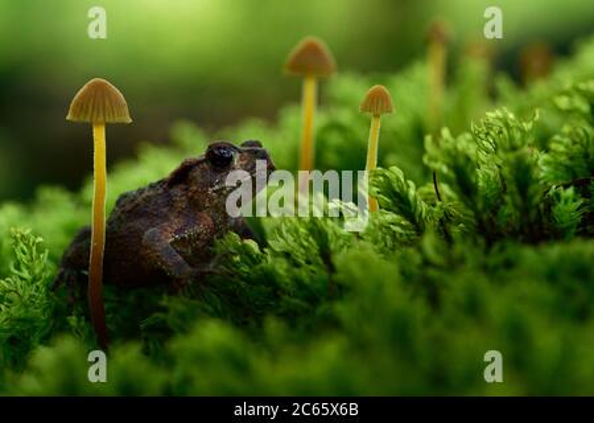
distance from camera to the small mushroom at (98, 115) in inches?
Answer:
6.6
distance from camera to the mushroom stem at (99, 234) in inches?
Answer:
6.9
distance from camera to the brown toad at (170, 221) in inches?
Answer:
7.1
distance from camera to the mushroom cap at (99, 103) in inches?
Answer:
6.6
distance from camera to the surface at (409, 230) in inches?
Answer:
6.8
